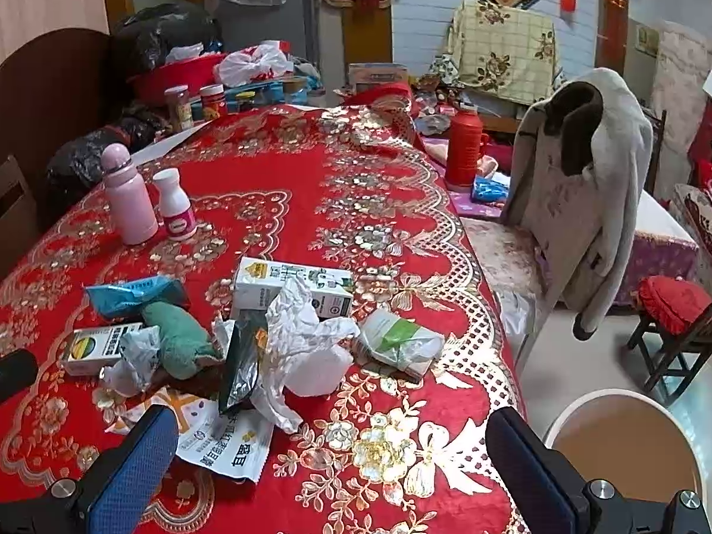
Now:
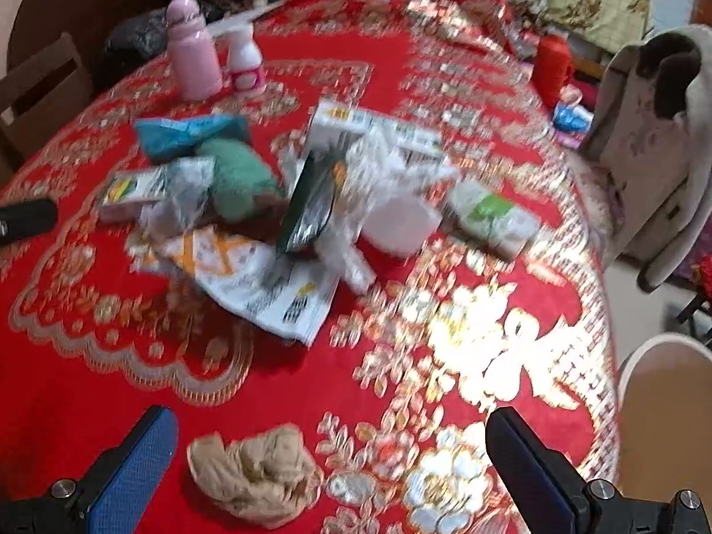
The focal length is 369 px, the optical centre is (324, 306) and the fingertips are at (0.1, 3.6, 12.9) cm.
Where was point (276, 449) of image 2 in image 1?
out of view
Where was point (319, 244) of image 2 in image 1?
[253, 399]
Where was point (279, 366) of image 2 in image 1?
[236, 499]
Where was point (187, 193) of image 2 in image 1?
[140, 358]
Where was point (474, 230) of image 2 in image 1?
[384, 358]
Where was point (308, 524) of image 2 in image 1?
out of view
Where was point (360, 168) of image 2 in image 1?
[279, 326]
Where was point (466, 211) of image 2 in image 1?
[375, 344]
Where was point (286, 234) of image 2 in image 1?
[225, 397]
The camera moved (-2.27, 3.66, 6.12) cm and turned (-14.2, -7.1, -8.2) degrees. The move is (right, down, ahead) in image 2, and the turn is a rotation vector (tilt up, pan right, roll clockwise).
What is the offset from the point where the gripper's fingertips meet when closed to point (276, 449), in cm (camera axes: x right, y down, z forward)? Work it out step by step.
Same point in image 1: out of view, so can't triangulate
Estimated depth: about 16.3 cm
Right of the camera: about -2.3 cm
Down from the camera: about 6.7 cm
From the fingertips = (right, down, depth) - fingertips = (-2.3, 6.7, 16.3) - (0.1, 3.6, 12.9) = (-2.4, 3.1, 3.4) cm
Between the fingers? no
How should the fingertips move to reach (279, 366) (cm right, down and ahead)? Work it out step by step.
Same point in image 1: (236, 499)
Lens distortion: too large to triangulate
Estimated depth: about 23.2 cm
Right of the camera = (x - centre x) * depth / focal length = (279 - 324) * 23.2 / 369 = -2.8 cm
Down from the camera = (y - centre y) * depth / focal length = (366 - 306) * 23.2 / 369 = 3.8 cm
From the fingertips = (right, down, depth) - fingertips = (-2.8, 3.8, 23.2) - (0.1, 3.6, 12.9) = (-2.9, 0.2, 10.3) cm
Between the fingers? no
